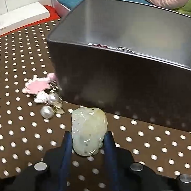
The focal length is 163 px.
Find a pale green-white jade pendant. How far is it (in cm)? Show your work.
Pixel: (88, 132)
Edges: (89, 107), (89, 156)
Apparent size = 156 − 107 = 49 px
Actual size ≈ 3.9 cm
Distance from the camera = focal length × actual size ÷ apparent size = 163 × 3.9 ÷ 49 = 13.0 cm
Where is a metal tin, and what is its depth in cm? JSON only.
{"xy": [142, 82], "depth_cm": 10.4}
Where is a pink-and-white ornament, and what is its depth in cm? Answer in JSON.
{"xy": [37, 85], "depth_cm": 15.2}
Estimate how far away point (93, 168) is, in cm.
11.6
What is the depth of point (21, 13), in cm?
100.6
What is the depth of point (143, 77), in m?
0.100
